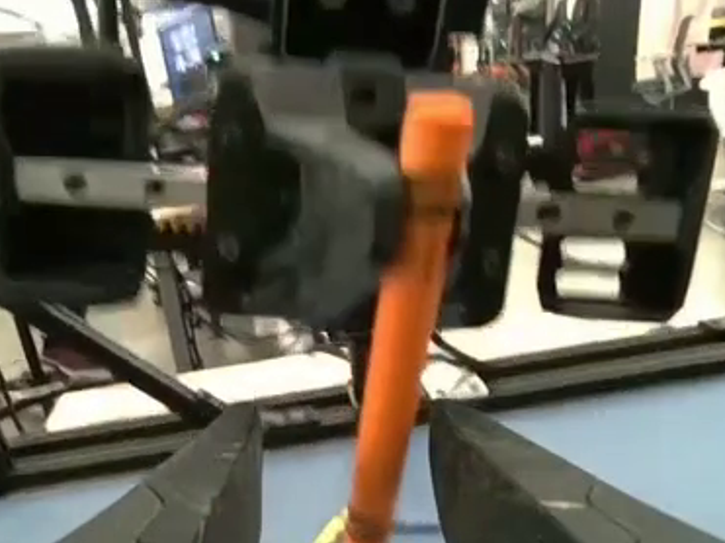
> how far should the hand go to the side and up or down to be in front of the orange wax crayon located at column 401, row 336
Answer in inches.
Right 0.3 inches; up 0.8 inches
